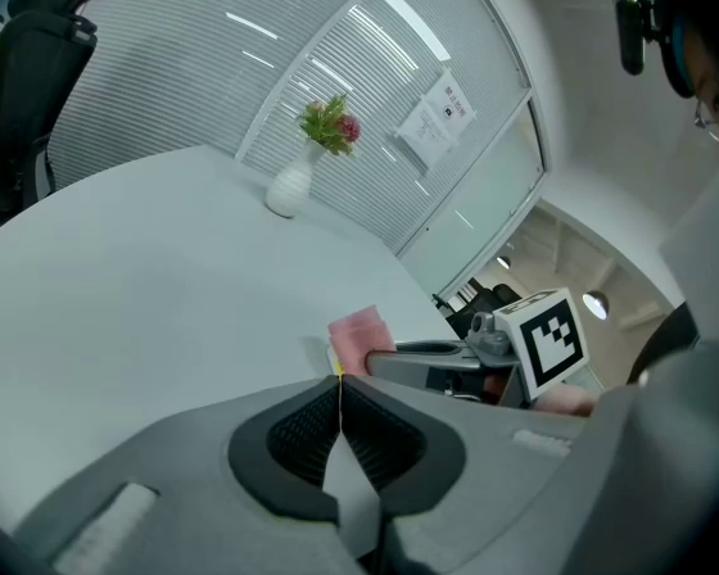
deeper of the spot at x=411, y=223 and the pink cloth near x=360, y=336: spot at x=411, y=223
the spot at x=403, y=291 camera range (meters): 0.631
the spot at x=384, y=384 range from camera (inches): 3.8
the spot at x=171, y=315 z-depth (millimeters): 128
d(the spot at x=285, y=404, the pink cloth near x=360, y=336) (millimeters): 126
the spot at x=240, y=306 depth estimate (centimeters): 19.2
